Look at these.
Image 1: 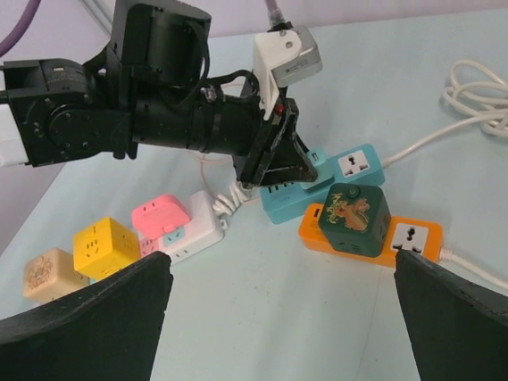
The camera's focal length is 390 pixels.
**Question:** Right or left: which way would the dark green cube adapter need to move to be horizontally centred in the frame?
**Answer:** left

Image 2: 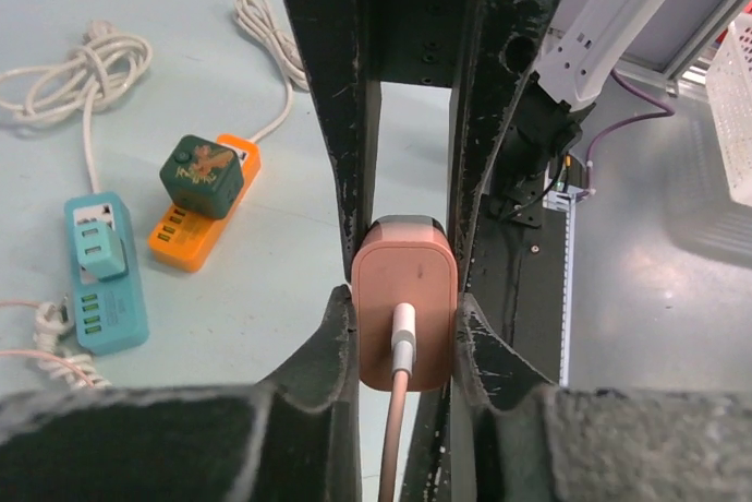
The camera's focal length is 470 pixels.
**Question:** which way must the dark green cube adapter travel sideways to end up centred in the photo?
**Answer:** right

